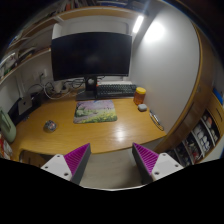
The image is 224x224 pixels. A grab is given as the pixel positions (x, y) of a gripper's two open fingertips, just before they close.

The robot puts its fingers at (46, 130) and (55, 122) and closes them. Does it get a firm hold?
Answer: Yes

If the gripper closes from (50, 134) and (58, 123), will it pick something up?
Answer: Yes

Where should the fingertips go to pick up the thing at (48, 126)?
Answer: [[46, 130], [54, 121]]

